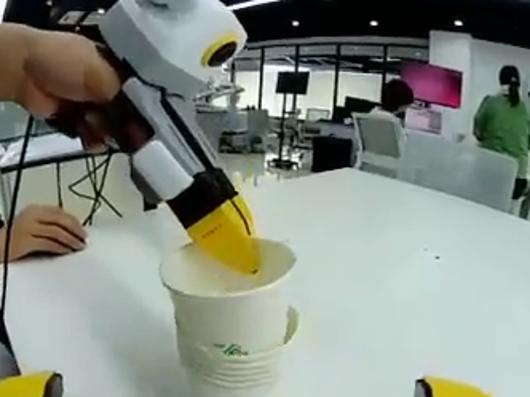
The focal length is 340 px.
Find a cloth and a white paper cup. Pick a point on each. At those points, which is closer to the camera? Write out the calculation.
Cloth: at (506, 128), depth ≈ 164.7 cm
White paper cup: at (229, 310), depth ≈ 14.8 cm
Depths: 14.8 < 164.7
Closer: white paper cup
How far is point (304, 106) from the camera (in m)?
5.163
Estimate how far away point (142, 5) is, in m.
0.162
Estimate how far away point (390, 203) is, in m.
0.839
